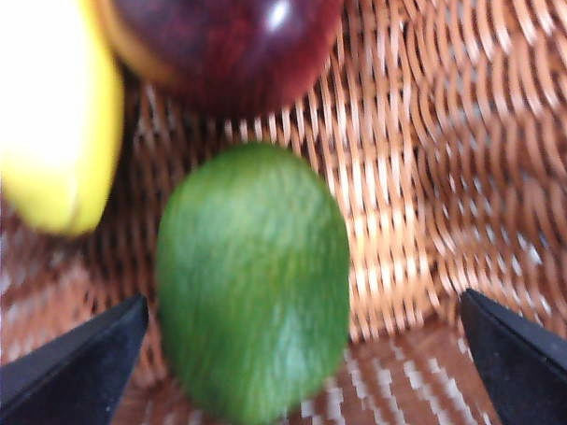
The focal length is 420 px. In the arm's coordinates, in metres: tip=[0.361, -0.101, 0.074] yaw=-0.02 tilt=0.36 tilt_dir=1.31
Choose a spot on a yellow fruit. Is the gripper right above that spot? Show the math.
Yellow fruit: pixel (56, 116)
Going straight down, the gripper lands at: (309, 303)
Offset right in the image ≈ -0.070 m
Offset up in the image ≈ 0.054 m
Image right, in the arm's axes = (cos(yaw), sin(yaw)) = (cos(-0.02), sin(-0.02)) = (1.000, -0.020)
Image up, in the arm's axes = (-sin(yaw), cos(yaw)) = (0.020, 1.000)
Move = offset right × image right + offset up × image up = -0.070 × (1.000, -0.020) + 0.054 × (0.020, 1.000) = (-0.069, 0.055) m
Goal = tip + move = (0.361, -0.101) + (-0.069, 0.055) = (0.292, -0.046) m
Length of the move = √((-0.069)² + 0.055²) = 0.088 m
Lined up (within 0.02 m)? 0.088 ≥ 0.02, so no
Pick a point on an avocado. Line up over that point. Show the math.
Avocado: pixel (252, 280)
Going straight down, the gripper lands at: (309, 303)
Offset right in the image ≈ -0.016 m
Offset up in the image ≈ 0.009 m
Image right, in the arm's axes = (cos(yaw), sin(yaw)) = (cos(-0.02), sin(-0.02)) = (1.000, -0.020)
Image up, in the arm's axes = (-sin(yaw), cos(yaw)) = (0.020, 1.000)
Move = offset right × image right + offset up × image up = -0.016 × (1.000, -0.020) + 0.009 × (0.020, 1.000) = (-0.016, 0.009) m
Goal = tip + move = (0.361, -0.101) + (-0.016, 0.009) = (0.345, -0.092) m
Length of the move = √((-0.016)² + 0.009²) = 0.018 m
Lined up before moving (within 0.02 m)? 0.018 < 0.02, so yes
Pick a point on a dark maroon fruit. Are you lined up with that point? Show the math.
Dark maroon fruit: pixel (225, 32)
Going straight down, the gripper lands at: (309, 303)
Offset right in the image ≈ -0.021 m
Offset up in the image ≈ 0.070 m
Image right, in the arm's axes = (cos(yaw), sin(yaw)) = (cos(-0.02), sin(-0.02)) = (1.000, -0.020)
Image up, in the arm's axes = (-sin(yaw), cos(yaw)) = (0.020, 1.000)
Move = offset right × image right + offset up × image up = -0.021 × (1.000, -0.020) + 0.070 × (0.020, 1.000) = (-0.020, 0.070) m
Goal = tip + move = (0.361, -0.101) + (-0.020, 0.070) = (0.341, -0.031) m
Length of the move = √((-0.020)² + 0.070²) = 0.073 m
Lined up (within 0.02 m)? 0.073 ≥ 0.02, so no
